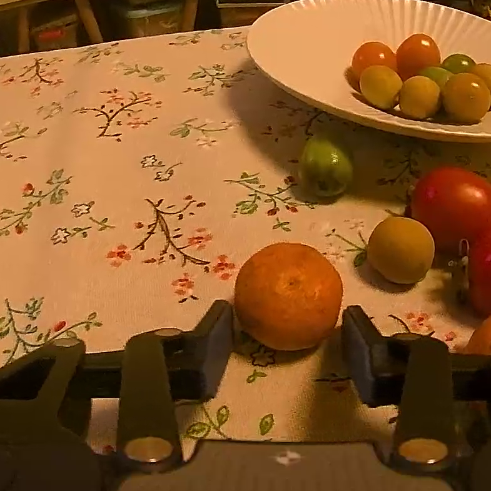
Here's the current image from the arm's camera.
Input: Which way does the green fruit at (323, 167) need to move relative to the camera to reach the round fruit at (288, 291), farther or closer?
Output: Closer
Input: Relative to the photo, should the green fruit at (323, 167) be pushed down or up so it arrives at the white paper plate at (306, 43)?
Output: Up
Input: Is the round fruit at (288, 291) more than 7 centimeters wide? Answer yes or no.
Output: No
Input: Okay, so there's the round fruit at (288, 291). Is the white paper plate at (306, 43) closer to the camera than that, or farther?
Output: Farther
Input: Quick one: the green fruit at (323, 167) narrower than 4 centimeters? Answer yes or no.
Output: Yes
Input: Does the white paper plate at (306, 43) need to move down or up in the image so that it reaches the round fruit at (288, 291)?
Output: Down
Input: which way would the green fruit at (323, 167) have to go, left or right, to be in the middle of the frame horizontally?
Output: Left
